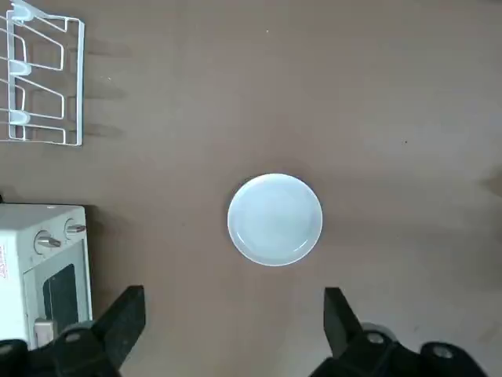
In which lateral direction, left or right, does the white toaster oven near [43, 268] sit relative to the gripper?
left
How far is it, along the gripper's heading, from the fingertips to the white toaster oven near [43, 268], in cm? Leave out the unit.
29.3
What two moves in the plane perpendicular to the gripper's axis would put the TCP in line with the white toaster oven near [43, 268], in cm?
left: 31.9 / down: 10.4
